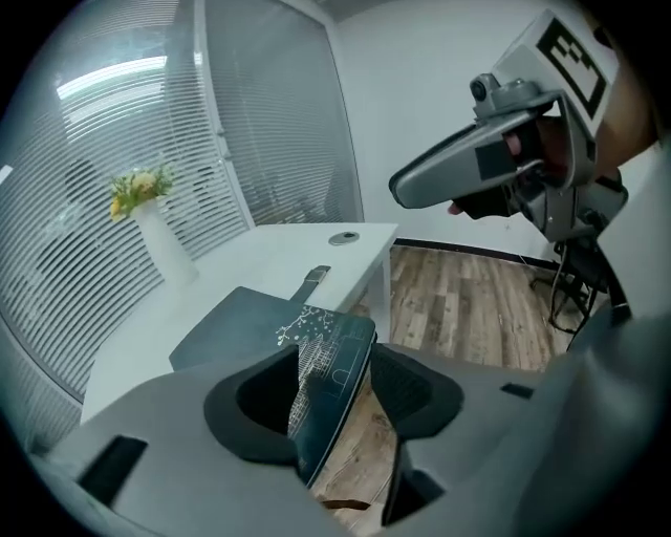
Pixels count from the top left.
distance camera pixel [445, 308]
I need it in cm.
90.9 centimeters.
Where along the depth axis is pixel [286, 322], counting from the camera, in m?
0.145 meters.
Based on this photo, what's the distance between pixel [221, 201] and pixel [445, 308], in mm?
1334 millimeters.
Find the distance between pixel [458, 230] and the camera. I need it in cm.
122.4 centimeters.
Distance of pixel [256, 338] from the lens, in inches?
5.0 inches.
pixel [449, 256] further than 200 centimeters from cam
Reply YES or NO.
NO.
